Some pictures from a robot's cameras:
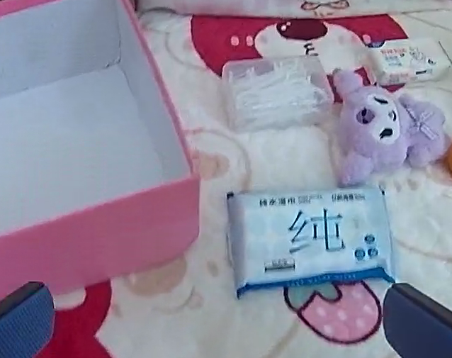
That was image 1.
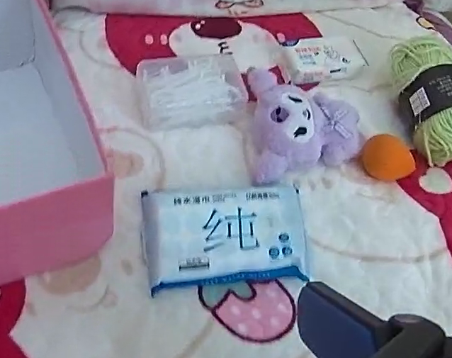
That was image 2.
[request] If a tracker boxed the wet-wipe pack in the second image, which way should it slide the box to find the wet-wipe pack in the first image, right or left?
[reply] right
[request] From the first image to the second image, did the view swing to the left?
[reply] no
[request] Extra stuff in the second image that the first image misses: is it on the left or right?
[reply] right
